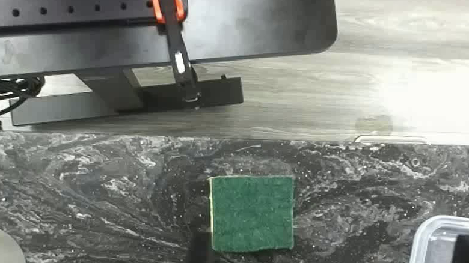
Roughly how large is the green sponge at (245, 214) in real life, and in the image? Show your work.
Actual size ≈ 8.0 cm
Opposite edges: (211, 214), (292, 214)
Size in pixels = 292 - 211 = 81 px
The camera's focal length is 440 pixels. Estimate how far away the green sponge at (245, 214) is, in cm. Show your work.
Distance from the camera = focal length * actual size / size in pixels = 440 * 8.0 / 81 = 43.5 cm
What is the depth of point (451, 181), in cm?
47.9
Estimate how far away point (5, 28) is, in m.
0.42
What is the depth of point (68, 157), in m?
0.41
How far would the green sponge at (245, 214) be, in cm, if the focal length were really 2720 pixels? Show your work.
Distance from the camera = focal length * actual size / size in pixels = 2720 * 8.0 / 81 = 268.6 cm
